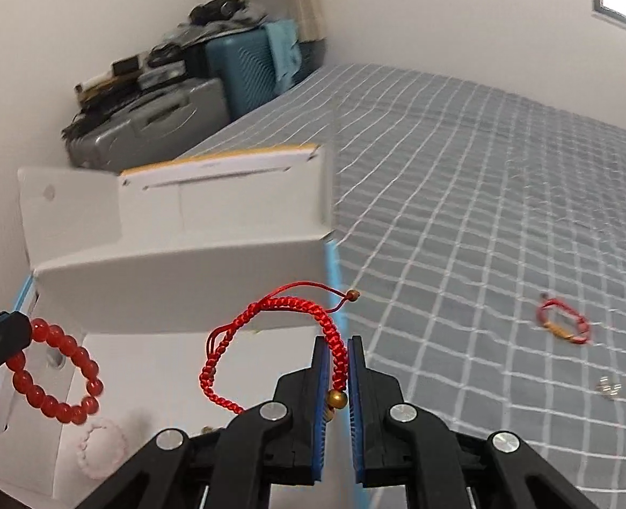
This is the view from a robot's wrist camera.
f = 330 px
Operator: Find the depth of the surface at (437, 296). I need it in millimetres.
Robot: I'd estimate 369 mm.
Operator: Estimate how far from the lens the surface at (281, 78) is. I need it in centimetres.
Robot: Approximately 100.3 cm.
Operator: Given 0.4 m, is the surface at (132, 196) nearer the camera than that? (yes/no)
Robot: No
